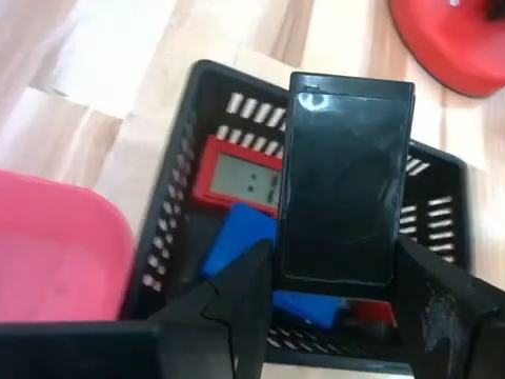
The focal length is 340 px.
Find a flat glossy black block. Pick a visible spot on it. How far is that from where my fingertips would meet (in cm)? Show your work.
Where the fingertips would meet: pixel (332, 252), depth ≈ 11.0 cm
Flat glossy black block: pixel (342, 180), depth ≈ 9.1 cm
Ahead = object depth − fingertip depth = 9.1 − 11.0 = -1.9 cm
Right of the fingertips ≈ 0.1 cm
Down from the fingertips ≈ -2.2 cm
Straight-line distance = √(ahead² + right² + down²) = √((-1.9)² + 0.1² + (-2.2)²) = 2.9 cm
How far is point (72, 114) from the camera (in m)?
0.161
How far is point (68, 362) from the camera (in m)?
0.035
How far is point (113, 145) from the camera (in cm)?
16.5
